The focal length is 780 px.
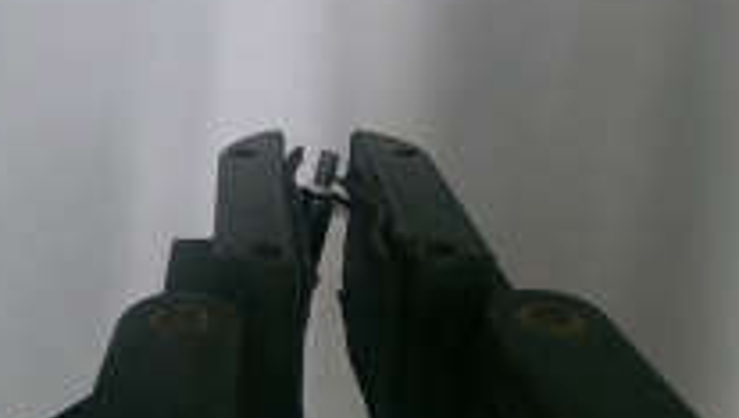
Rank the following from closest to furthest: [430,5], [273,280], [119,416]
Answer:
[119,416], [273,280], [430,5]

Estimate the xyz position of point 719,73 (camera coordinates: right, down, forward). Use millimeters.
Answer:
(69, -28, 166)

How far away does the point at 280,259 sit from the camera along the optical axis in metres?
0.081

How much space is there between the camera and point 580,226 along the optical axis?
17.0cm

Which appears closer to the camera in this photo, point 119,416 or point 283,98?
point 119,416

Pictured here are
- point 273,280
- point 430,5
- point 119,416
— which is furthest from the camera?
point 430,5

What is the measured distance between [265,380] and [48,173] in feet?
0.307

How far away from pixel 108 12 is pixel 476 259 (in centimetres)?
10.0

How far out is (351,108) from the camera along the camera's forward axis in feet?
0.517

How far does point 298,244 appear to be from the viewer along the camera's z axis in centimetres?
8.6

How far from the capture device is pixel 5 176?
0.496ft

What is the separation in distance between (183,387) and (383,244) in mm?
34

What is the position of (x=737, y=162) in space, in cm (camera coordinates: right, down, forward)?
(7.4, -1.0, 17.1)

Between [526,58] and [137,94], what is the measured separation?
7.9cm

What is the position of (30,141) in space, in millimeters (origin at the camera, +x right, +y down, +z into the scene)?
(-69, -14, 150)

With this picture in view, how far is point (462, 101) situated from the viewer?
0.160 meters

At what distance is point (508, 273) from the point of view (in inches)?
6.68

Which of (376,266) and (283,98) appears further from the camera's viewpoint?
(283,98)

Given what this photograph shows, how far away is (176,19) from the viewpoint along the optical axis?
0.149 meters

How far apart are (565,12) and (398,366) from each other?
100mm

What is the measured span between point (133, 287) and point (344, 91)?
2.37 inches

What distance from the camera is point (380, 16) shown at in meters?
0.154

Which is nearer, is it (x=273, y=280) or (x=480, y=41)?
(x=273, y=280)
